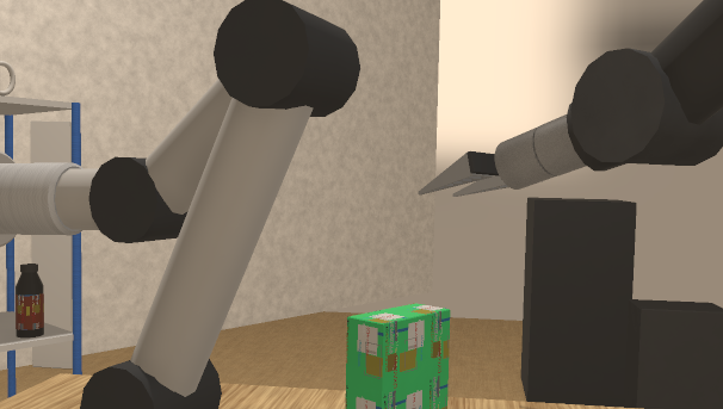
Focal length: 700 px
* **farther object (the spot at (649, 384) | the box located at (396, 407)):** The spot at (649, 384).
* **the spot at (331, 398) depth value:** 88.9 centimetres.
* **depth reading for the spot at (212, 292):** 45.6 centimetres.
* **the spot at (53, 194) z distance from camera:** 54.9 centimetres.
